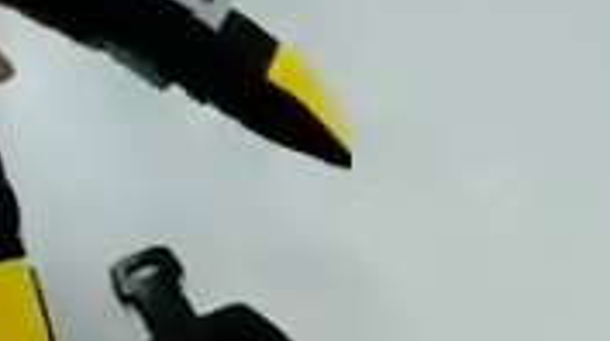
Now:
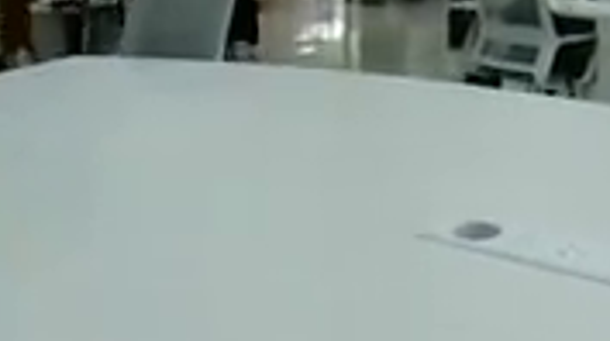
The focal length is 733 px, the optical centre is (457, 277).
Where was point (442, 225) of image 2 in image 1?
out of view
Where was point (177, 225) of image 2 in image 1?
[326, 50]
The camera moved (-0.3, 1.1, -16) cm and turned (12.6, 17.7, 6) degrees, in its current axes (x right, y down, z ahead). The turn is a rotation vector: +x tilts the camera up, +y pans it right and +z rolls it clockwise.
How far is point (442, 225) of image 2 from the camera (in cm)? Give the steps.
Same point in image 1: out of view, so can't triangulate
Estimated depth ~ 64.5 cm
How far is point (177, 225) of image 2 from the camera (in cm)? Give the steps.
Same point in image 1: (326, 50)
Lens distortion: too large to triangulate
Estimated depth ~ 63.6 cm
